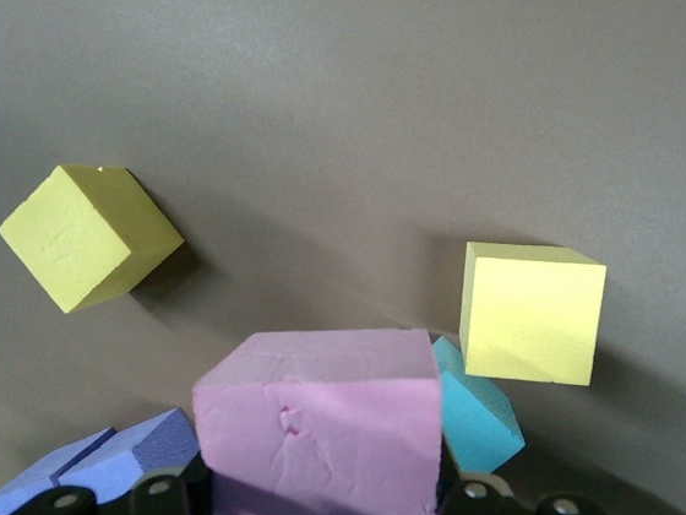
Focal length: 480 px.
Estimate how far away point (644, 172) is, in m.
0.265
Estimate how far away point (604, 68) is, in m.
0.259
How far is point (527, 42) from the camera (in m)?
0.262
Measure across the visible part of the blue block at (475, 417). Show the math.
Physical size: about 8.1 cm
Opposite edges: (444, 337), (496, 468)
Size in pixels = sqrt((496 - 444)^2 + (468 - 337)^2) = 141 px
